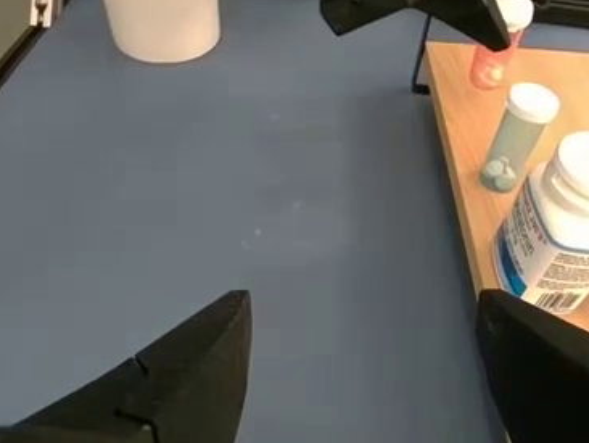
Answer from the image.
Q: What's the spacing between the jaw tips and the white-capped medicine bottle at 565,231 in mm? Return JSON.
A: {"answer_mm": 144}
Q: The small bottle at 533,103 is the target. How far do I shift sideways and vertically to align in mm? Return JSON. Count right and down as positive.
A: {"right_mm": 97, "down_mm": -20}
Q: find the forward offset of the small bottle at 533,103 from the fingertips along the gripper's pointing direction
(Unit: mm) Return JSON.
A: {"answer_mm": 183}
